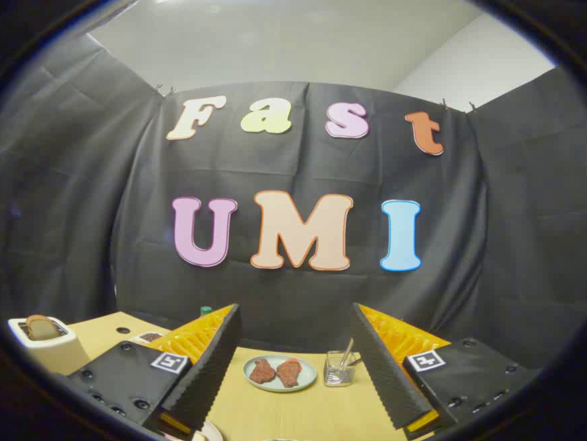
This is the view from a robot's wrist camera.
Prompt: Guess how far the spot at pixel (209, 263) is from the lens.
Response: Approximately 765 mm.

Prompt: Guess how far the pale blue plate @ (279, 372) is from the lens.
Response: Approximately 465 mm.

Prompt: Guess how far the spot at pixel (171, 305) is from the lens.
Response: Approximately 735 mm.

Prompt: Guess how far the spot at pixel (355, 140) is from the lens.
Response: Approximately 823 mm.

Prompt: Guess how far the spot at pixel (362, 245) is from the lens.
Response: Approximately 765 mm.

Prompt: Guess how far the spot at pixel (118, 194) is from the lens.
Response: Approximately 781 mm.

